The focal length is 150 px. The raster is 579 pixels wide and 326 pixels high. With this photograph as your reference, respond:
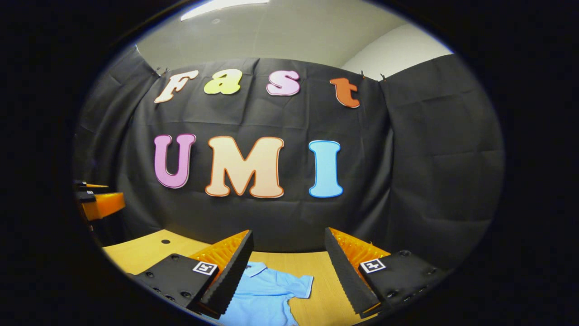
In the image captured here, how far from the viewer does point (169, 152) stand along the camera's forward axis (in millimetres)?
512

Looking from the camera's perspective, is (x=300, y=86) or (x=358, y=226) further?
(x=300, y=86)

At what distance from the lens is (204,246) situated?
526 mm

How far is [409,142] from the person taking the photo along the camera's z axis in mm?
653

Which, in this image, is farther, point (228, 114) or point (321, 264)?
point (228, 114)

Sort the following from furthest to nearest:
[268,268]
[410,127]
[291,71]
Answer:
[291,71]
[410,127]
[268,268]

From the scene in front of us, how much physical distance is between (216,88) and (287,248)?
3.394 ft

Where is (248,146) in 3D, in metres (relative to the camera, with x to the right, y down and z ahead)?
(-0.188, -0.101, 0.634)

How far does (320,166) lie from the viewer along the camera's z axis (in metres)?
0.67

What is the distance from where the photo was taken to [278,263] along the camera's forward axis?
1.615ft

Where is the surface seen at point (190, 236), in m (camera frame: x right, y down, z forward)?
(-0.528, 0.419, 0.546)

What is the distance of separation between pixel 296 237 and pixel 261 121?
666 millimetres

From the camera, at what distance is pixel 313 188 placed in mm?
649

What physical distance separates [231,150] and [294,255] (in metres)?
0.63

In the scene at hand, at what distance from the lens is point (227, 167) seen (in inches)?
23.26

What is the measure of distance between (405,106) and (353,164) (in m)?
0.67

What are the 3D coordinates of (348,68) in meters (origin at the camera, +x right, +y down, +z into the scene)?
(0.874, -1.665, 1.541)

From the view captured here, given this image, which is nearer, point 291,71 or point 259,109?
point 259,109

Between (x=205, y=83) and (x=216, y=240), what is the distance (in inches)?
38.72

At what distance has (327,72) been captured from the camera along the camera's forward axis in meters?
0.85

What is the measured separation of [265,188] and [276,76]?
750 millimetres

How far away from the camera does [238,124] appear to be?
2.102 ft

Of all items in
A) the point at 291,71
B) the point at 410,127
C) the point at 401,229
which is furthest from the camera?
the point at 291,71
